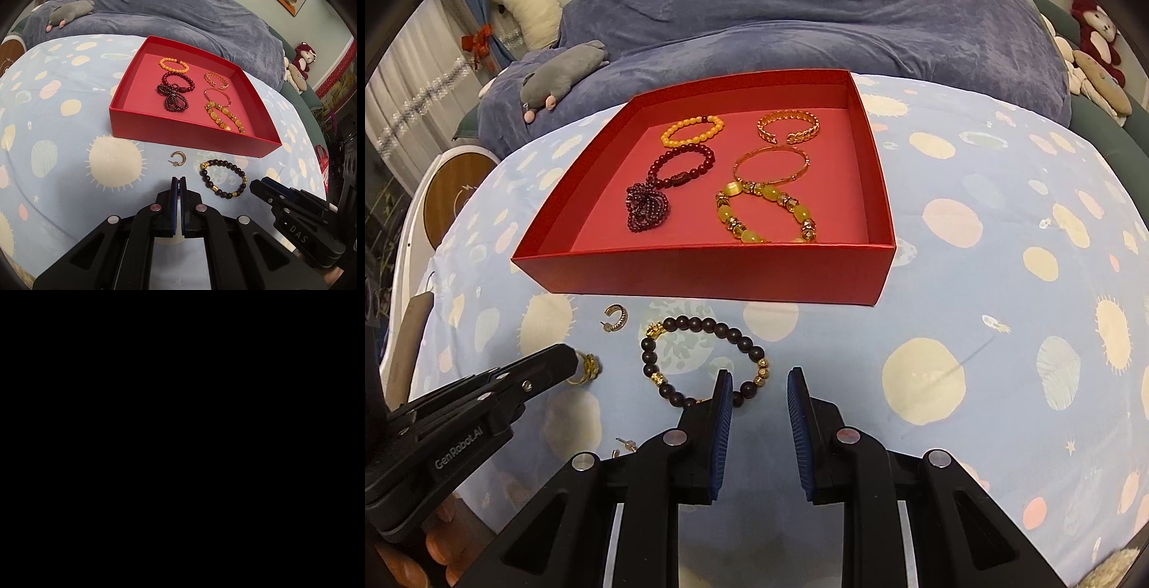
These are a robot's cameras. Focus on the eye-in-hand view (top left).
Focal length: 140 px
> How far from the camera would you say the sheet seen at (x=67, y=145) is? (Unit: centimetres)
12.0 cm.
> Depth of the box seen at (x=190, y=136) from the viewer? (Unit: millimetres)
149 mm.
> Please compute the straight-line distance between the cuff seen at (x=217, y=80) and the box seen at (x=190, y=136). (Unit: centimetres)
21.9 cm.
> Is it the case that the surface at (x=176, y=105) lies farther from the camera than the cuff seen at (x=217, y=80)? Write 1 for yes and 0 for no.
0
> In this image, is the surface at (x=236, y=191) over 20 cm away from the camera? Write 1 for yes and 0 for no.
0
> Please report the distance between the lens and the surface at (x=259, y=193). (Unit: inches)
5.2 in.
